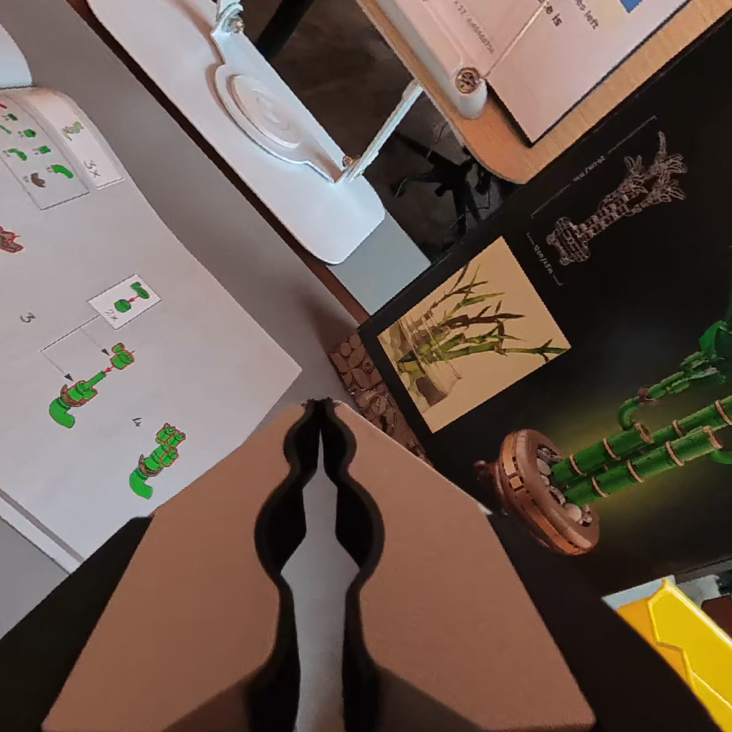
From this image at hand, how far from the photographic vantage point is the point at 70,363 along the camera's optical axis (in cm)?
22.4

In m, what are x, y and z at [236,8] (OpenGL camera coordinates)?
(-0.097, 0.250, -0.460)

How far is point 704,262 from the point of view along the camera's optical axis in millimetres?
254

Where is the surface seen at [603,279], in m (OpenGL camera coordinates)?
(0.104, 0.034, -0.274)

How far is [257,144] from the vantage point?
0.430 m

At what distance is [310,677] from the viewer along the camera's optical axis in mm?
217

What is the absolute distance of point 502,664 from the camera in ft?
0.221

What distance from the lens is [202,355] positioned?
279 millimetres

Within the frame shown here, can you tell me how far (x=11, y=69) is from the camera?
0.288 meters

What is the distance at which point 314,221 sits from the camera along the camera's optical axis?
0.432m

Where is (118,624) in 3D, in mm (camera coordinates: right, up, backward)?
(-33, -35, -70)

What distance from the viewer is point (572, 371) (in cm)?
28.2
